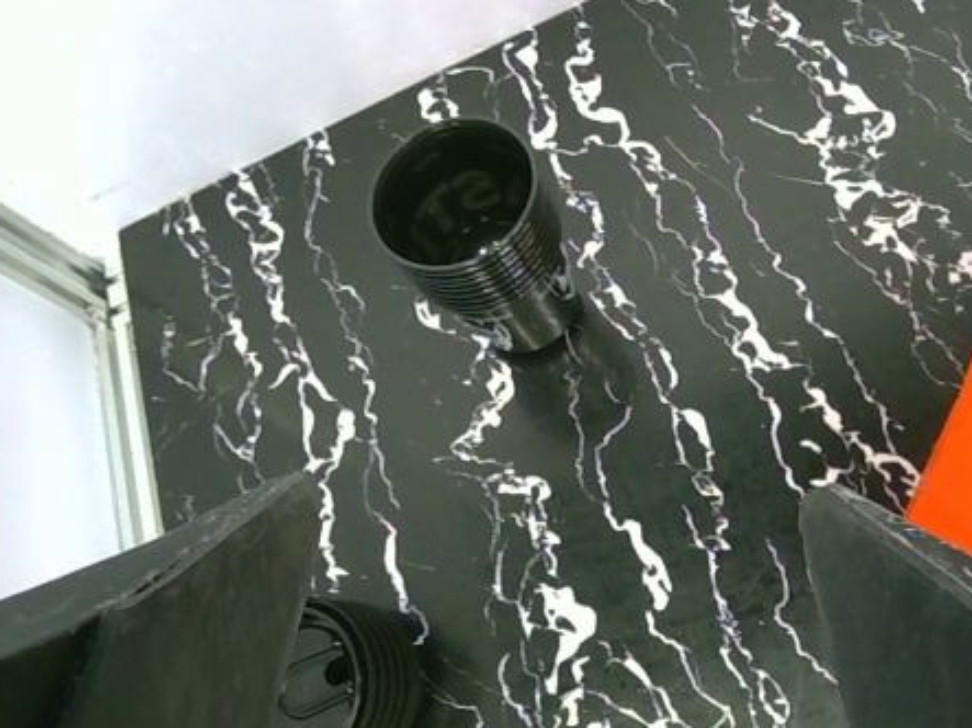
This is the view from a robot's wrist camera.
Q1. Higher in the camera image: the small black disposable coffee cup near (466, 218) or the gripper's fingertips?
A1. In the camera image, the small black disposable coffee cup near (466, 218) appears higher than the gripper's fingertips.

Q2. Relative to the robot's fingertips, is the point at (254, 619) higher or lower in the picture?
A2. In the picture, the point at (254, 619) appears lower than the robot's fingertips.

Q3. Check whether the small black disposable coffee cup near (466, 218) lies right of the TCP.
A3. No.

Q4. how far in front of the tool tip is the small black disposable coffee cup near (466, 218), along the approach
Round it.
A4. The small black disposable coffee cup near (466, 218) lies ahead of the gripper tips, along the gripper axis, by 32 cm.

